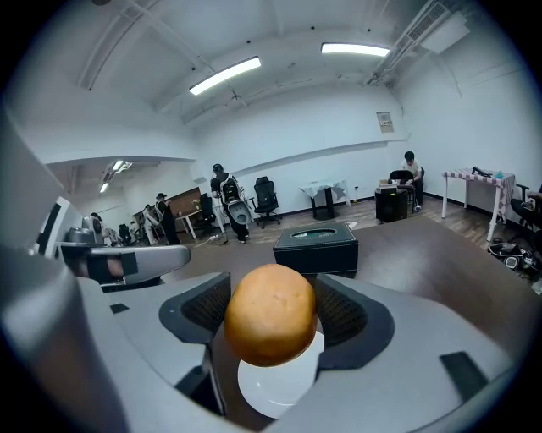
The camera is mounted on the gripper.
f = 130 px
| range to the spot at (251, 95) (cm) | 241 |
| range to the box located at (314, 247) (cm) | 30 |
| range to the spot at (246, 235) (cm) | 272 |
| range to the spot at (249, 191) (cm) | 359 |
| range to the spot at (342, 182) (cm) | 225 |
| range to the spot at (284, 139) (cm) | 299 |
